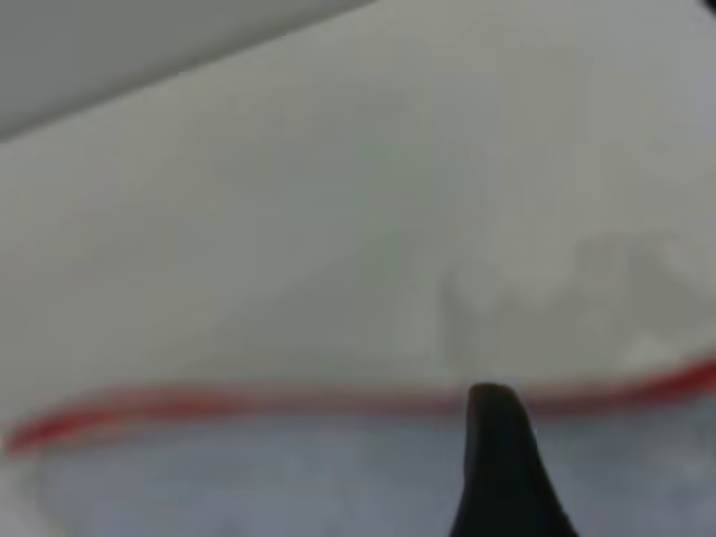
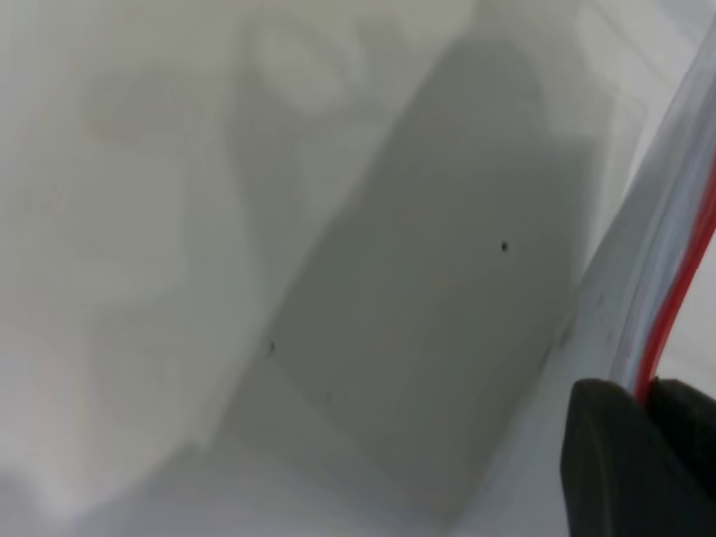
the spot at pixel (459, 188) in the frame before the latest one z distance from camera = 416 mm.
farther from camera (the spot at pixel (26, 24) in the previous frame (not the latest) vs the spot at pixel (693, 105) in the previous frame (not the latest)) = The spot at pixel (693, 105) in the previous frame (not the latest).
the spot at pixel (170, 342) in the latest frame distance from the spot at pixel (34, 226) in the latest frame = 58 mm.
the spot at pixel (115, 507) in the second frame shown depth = 218 mm.
